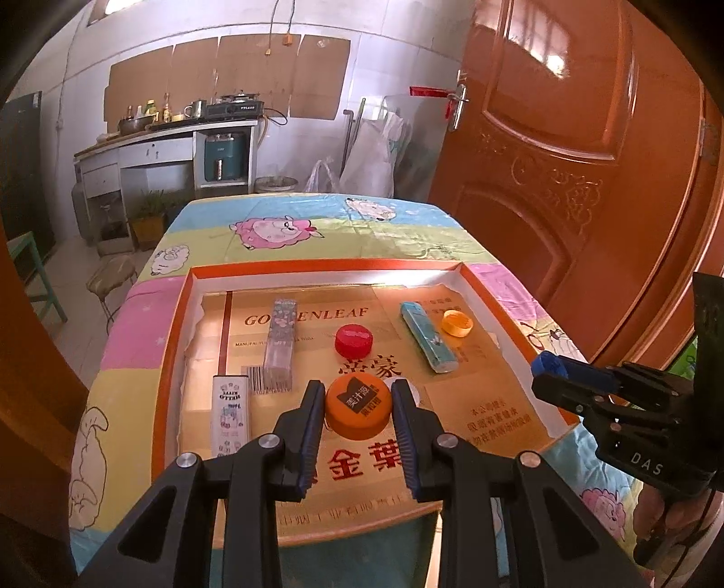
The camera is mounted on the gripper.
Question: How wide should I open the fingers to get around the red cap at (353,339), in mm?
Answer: 30 mm

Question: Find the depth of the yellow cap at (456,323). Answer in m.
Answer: 0.257 m

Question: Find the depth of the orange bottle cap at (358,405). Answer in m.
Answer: 0.114 m

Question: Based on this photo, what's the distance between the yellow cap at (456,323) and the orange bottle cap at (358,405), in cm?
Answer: 17.4 cm

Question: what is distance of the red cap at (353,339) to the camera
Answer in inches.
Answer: 8.5 in

